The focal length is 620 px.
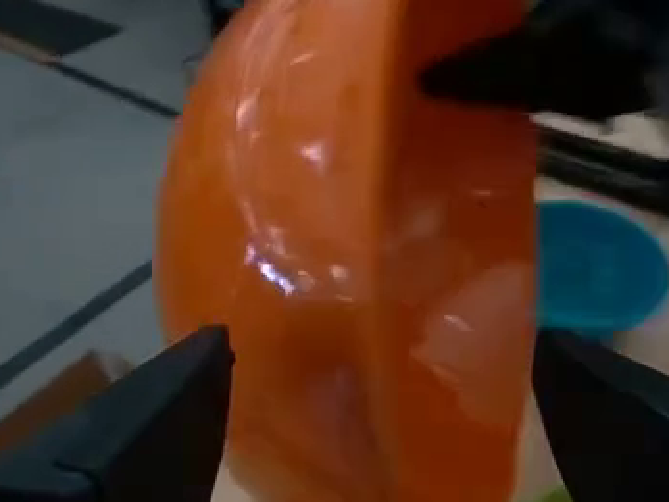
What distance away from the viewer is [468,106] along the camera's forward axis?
26.6 cm

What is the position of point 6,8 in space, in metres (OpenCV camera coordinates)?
(-1.997, -1.477, 3.788)

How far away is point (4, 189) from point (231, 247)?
2510 mm

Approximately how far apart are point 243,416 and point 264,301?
26 millimetres

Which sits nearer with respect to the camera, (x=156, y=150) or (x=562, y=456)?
(x=562, y=456)

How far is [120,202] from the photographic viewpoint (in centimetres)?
221.9

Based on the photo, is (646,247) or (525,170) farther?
(646,247)

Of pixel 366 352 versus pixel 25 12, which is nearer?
pixel 366 352

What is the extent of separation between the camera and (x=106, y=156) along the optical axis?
8.044 ft

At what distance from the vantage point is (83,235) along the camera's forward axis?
207.8cm

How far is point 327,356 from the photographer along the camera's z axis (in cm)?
11.3

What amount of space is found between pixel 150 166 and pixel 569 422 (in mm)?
2443

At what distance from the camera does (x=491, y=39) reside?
244mm

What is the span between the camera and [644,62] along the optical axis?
22.0 cm

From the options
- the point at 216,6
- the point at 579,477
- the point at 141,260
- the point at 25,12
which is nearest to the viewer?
the point at 579,477

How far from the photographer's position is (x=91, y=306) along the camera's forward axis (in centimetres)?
181.2

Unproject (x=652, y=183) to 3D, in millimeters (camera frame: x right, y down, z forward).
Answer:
(341, -72, 660)

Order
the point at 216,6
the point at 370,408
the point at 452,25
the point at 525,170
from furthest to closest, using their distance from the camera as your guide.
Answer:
1. the point at 216,6
2. the point at 525,170
3. the point at 452,25
4. the point at 370,408

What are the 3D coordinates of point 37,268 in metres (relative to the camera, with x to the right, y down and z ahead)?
(-0.932, 0.054, 1.957)

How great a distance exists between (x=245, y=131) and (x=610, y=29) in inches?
6.31

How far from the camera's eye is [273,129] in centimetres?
12.6

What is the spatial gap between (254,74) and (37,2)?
14.487 ft

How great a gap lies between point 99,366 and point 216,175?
2.129 feet
